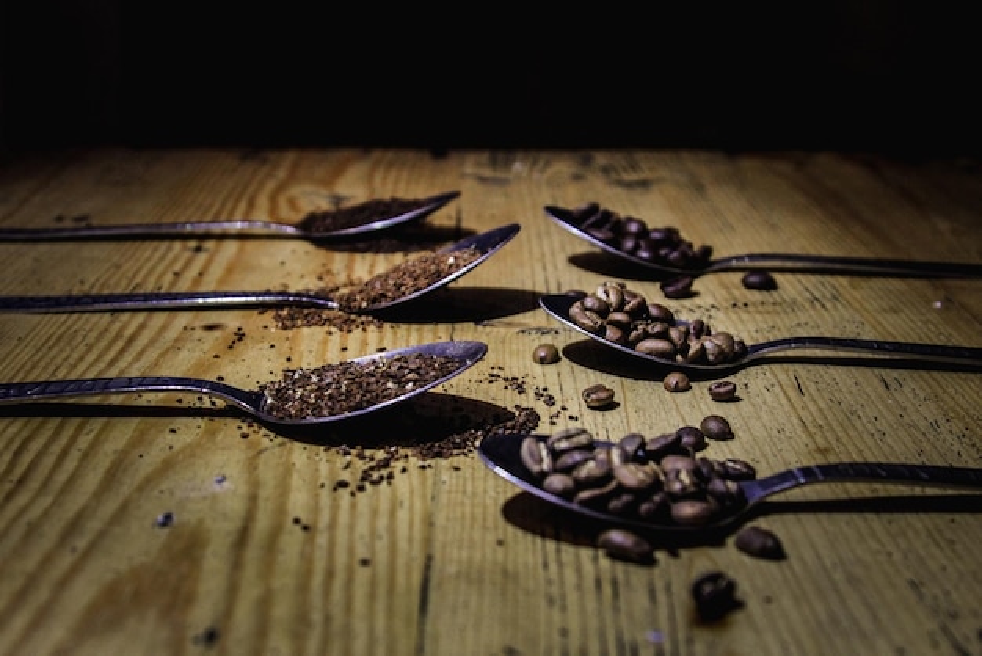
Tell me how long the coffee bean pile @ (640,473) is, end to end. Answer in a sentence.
The longest side of the coffee bean pile @ (640,473) is approximately 4.1 centimeters.
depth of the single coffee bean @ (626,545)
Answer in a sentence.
The single coffee bean @ (626,545) has a depth from the camera of 23.1 centimeters.
